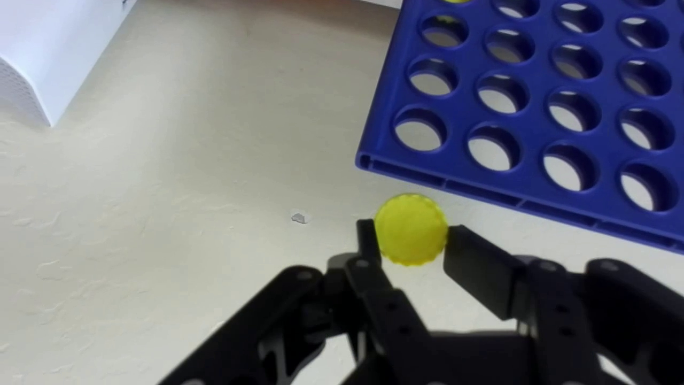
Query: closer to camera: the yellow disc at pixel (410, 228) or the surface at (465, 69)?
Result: the yellow disc at pixel (410, 228)
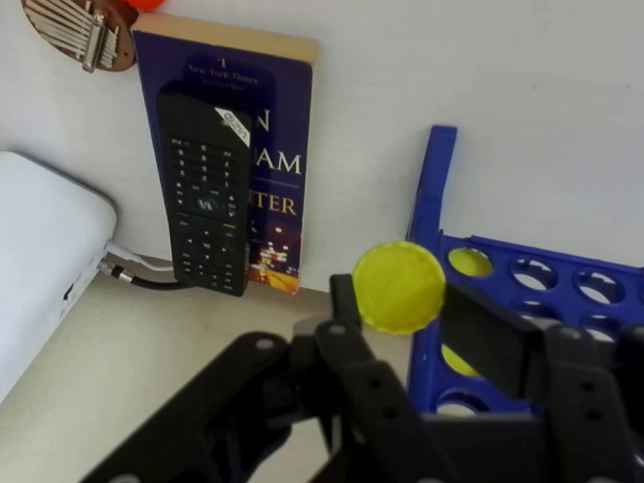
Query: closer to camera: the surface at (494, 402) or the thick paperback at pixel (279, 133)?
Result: the surface at (494, 402)
